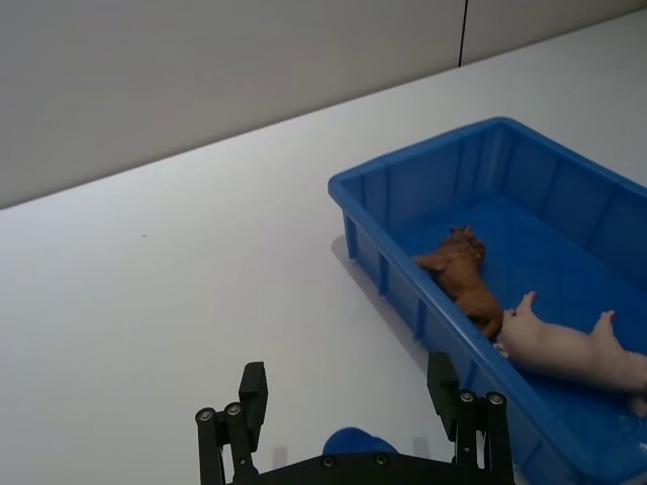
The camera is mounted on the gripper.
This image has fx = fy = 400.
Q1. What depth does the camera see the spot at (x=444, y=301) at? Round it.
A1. That's 0.21 m.

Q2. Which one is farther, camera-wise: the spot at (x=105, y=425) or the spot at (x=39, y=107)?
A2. I think the spot at (x=39, y=107).

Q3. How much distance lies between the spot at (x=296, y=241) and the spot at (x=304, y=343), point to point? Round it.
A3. Roughly 0.10 m in a straight line.

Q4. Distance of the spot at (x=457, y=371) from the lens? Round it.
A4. Around 0.23 m.

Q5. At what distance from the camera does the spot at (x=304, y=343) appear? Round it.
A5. The spot at (x=304, y=343) sits about 0.27 m away.

